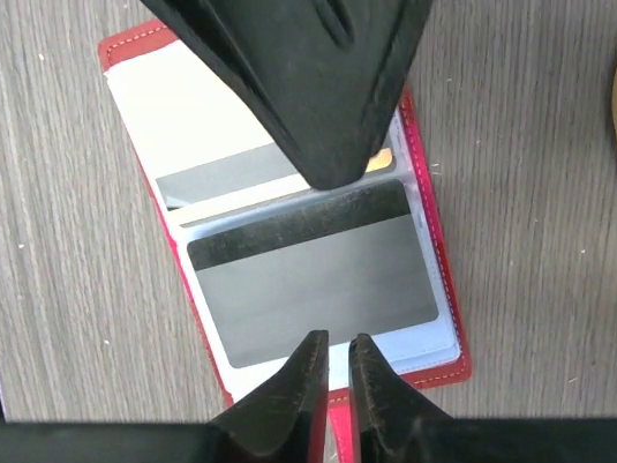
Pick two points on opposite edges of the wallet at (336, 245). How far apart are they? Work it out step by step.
Actual size ~ 10.1 cm
Endpoints: (190, 300), (436, 209)
Size in the image = sqrt((436 - 190)**2 + (300 - 209)**2) = 262 px
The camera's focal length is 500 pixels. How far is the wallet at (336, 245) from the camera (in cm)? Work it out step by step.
Depth = focal length * actual size / size in the image = 500 * 10.1 / 262 = 19.3 cm
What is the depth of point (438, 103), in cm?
17.5
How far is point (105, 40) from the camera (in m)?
0.178
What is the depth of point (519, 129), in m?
0.174
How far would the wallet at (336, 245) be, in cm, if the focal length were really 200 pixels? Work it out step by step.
Depth = focal length * actual size / size in the image = 200 * 10.1 / 262 = 7.7 cm
